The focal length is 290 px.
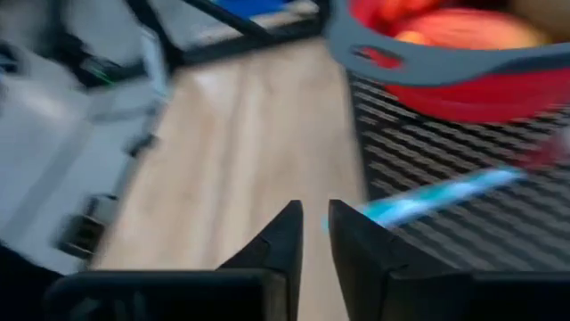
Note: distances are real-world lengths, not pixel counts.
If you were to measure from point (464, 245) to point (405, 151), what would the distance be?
0.245ft

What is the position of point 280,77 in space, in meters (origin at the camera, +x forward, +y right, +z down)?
(0.547, -0.011, -0.162)

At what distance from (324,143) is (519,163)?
256 mm

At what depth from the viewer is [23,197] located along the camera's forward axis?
1.881 meters

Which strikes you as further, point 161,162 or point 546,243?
point 161,162

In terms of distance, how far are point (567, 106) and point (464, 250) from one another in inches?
5.10

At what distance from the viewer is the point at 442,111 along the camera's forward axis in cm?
19.6

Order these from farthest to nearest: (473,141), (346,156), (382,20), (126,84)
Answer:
(126,84) > (346,156) > (382,20) > (473,141)

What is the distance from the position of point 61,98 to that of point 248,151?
10.473ft

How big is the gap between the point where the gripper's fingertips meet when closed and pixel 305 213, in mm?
249

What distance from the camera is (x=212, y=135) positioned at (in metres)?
0.495

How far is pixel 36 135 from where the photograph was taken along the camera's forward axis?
2.414 metres

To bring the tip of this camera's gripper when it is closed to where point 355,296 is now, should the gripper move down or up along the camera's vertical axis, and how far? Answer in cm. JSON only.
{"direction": "down", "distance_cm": 1.7}

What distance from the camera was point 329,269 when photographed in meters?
0.304

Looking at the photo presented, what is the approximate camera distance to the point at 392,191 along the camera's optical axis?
0.631ft

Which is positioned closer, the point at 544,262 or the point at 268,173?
the point at 544,262

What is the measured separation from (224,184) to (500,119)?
33.2 centimetres

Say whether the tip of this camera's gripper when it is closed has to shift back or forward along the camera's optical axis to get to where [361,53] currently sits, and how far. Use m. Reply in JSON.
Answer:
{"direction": "forward", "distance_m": 0.055}

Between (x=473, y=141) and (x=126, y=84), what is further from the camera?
(x=126, y=84)

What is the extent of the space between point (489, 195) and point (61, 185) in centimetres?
232.6

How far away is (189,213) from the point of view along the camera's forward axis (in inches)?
15.83

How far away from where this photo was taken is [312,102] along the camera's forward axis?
18.82 inches

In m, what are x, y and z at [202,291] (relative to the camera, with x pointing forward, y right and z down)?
(0.035, -0.010, 0.016)

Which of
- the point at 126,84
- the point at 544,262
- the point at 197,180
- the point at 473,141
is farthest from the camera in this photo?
the point at 126,84

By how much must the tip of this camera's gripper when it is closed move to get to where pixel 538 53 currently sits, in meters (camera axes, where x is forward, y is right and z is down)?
(0.015, 0.100, -0.066)

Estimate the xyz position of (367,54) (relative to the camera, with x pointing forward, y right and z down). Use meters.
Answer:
(0.165, 0.047, -0.062)

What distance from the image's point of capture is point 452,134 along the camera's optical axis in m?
0.208
